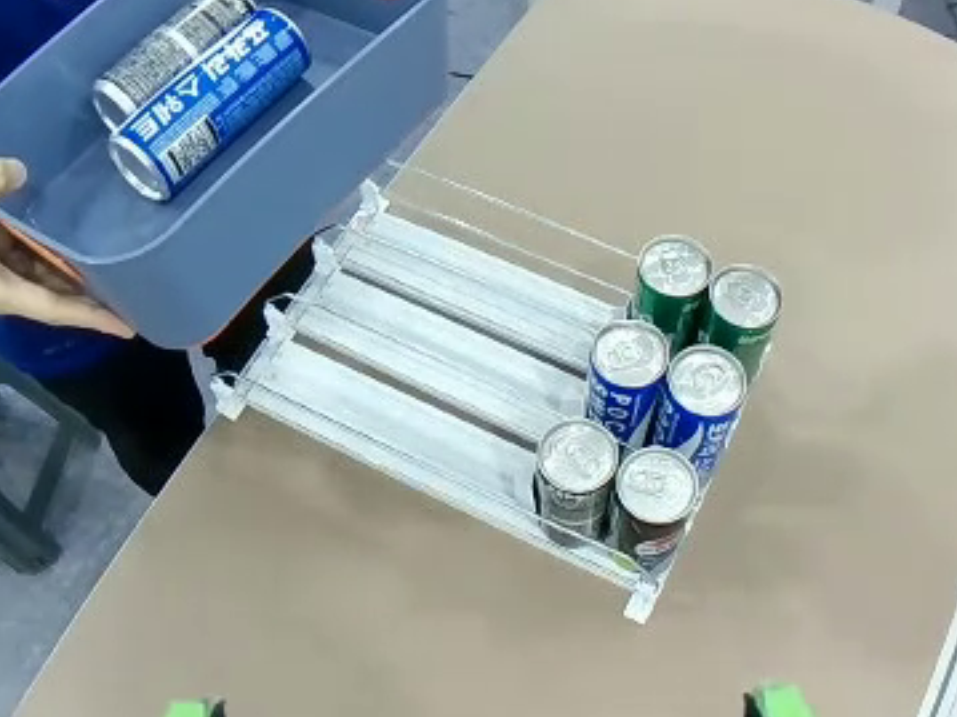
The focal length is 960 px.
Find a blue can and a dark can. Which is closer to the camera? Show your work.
Blue can: pixel (227, 86), depth ≈ 53.0 cm
Dark can: pixel (654, 483), depth ≈ 59.3 cm
Depths: 53.0 < 59.3
Closer: blue can
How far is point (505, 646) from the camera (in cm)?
67.6
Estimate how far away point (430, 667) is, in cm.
67.0
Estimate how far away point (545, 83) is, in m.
0.912
